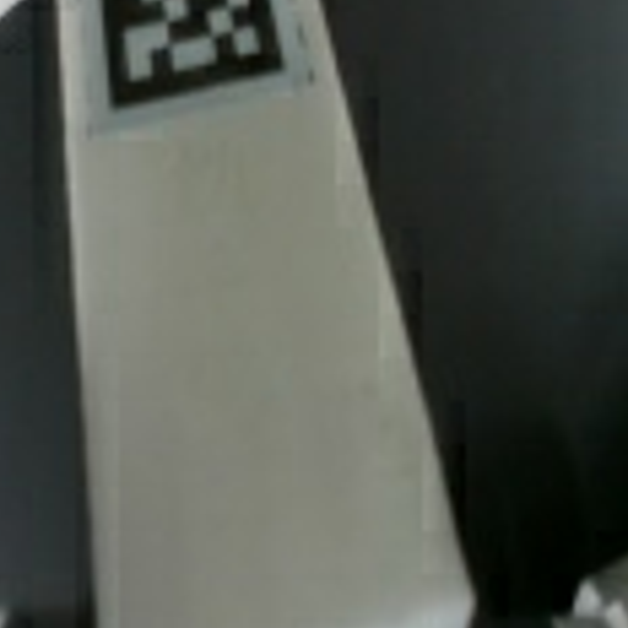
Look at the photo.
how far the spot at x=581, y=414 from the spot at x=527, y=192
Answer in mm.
Around 101 millimeters.
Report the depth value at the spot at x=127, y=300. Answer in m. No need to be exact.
Around 0.08 meters.
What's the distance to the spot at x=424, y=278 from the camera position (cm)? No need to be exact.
Around 34 centimeters.
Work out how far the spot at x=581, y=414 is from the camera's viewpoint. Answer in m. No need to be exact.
Around 0.42 meters.
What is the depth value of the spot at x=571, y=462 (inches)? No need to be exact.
Around 17 inches.
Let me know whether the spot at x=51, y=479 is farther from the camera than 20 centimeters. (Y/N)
Y.
